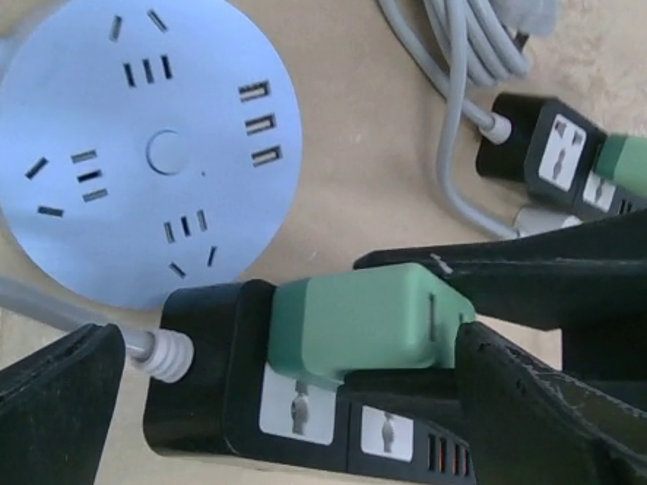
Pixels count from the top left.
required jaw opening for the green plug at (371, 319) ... 25 millimeters
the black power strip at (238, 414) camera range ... 162 millimeters
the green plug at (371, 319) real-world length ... 56 millimeters
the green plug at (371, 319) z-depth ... 155 millimeters
